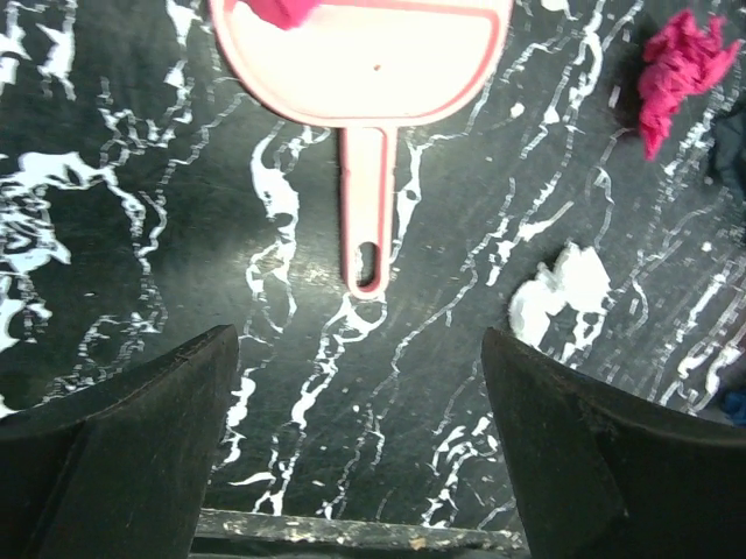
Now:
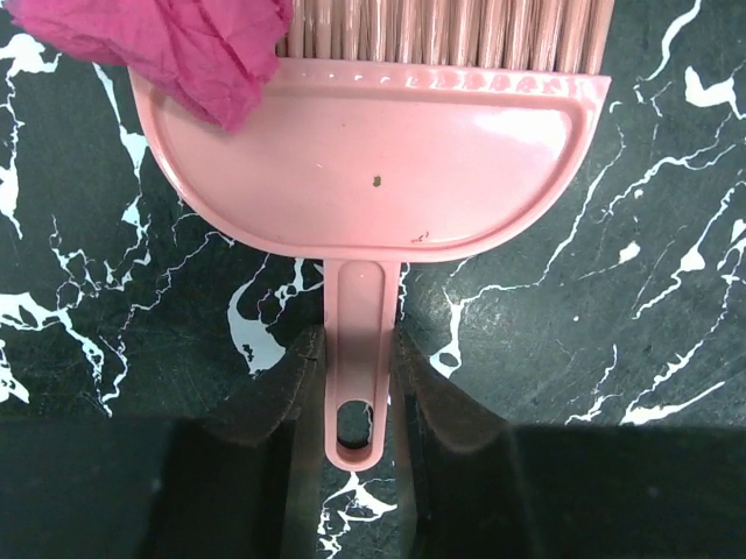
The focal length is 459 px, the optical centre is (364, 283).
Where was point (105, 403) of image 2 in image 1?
[143, 256]
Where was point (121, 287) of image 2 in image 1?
[165, 144]
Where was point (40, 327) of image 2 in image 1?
[85, 186]
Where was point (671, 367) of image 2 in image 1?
[543, 192]
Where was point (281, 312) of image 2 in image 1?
[294, 161]
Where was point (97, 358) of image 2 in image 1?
[138, 212]
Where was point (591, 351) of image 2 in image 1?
[498, 183]
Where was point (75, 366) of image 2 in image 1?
[116, 222]
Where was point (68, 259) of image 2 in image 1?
[117, 118]
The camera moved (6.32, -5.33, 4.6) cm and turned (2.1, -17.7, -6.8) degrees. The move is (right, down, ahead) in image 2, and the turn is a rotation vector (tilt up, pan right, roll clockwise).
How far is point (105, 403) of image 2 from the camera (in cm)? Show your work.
Match in image 1: (143, 256)
Lens distortion: small
Corrected for the turn = (143, 256) rotated by (-2.1, 17.7, 6.8) degrees = (303, 259)
Disparity in x = 303 − 105 = 198 px
Pixels from centre = 303 − 364 = -61 px
Depth = (focal length × move right − pixels from centre × move ahead) / disparity = (459 × 6.32 − (-61) × 4.6) / 198 = (2900.88 − (-280.6)) / 198 = 3181.48 / 198 = 16.1 cm
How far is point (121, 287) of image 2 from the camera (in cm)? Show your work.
Match in image 1: (165, 144)
Lens distortion: small
Corrected for the turn = (165, 144) rotated by (-2.1, 17.7, 6.8) degrees = (334, 159)
Disparity in x = 334 − 121 = 213 px
Pixels from centre = 334 − 364 = -30 px
Depth = (focal length × move right − pixels from centre × move ahead) / disparity = (459 × 6.32 − (-30) × 4.6) / 213 = (2900.88 − (-138)) / 213 = 3038.88 / 213 = 14.3 cm
